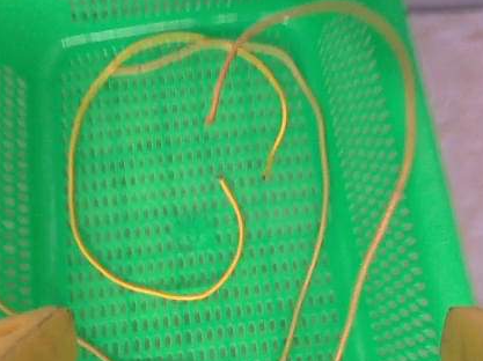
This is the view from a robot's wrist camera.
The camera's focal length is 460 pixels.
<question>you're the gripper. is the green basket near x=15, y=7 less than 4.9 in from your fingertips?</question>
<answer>no</answer>
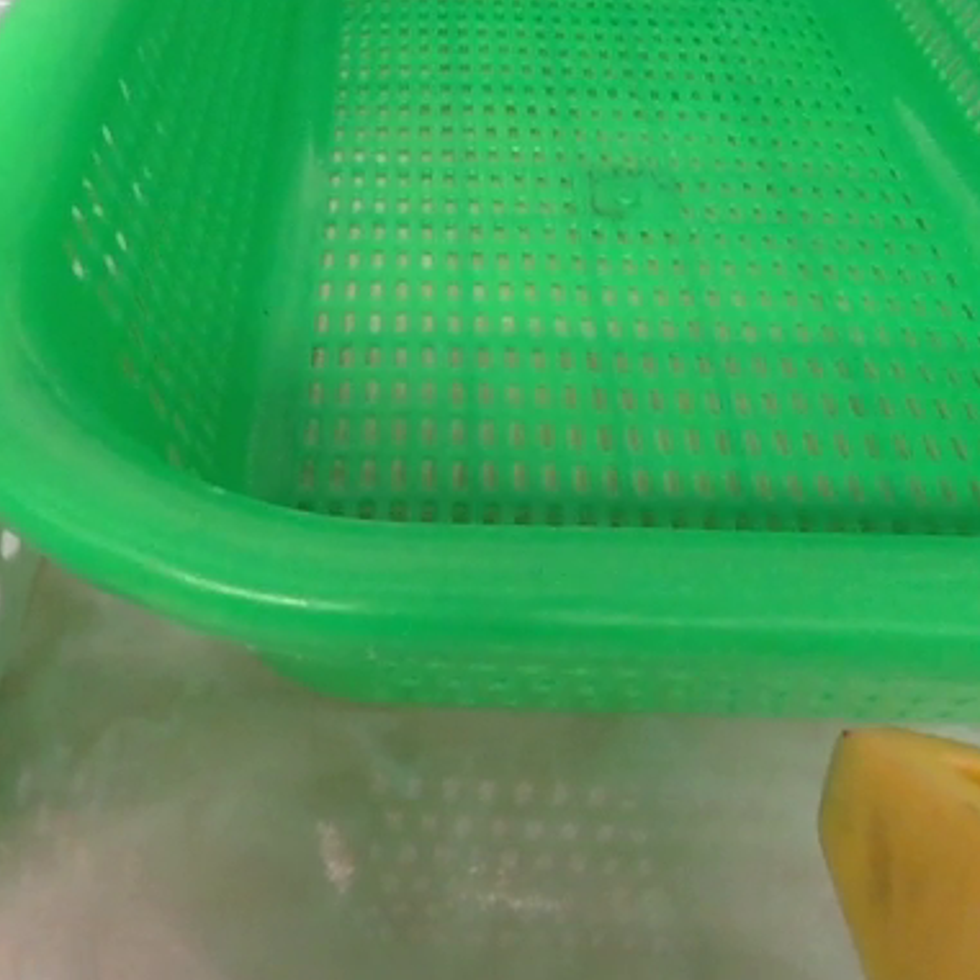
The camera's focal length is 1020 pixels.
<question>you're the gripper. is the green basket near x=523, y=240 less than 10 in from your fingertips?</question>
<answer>yes</answer>
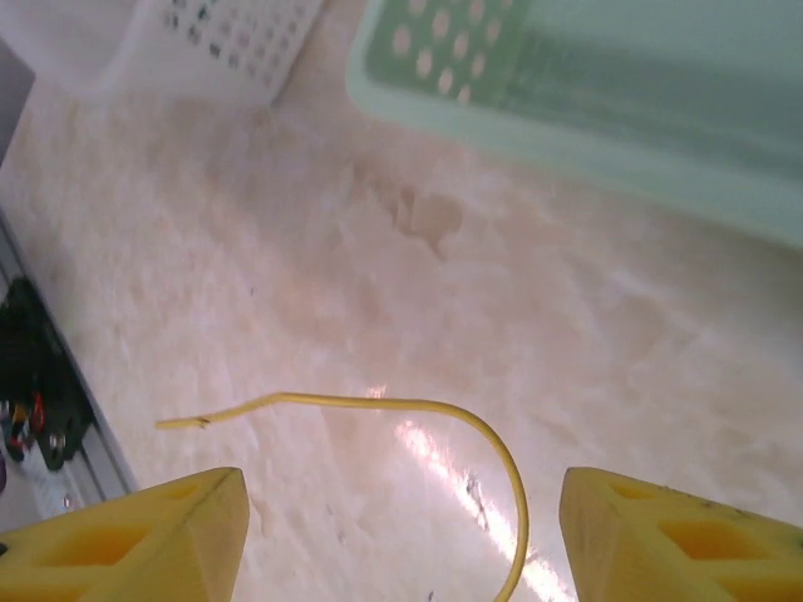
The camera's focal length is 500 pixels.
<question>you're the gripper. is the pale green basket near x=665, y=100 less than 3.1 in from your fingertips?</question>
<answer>no</answer>
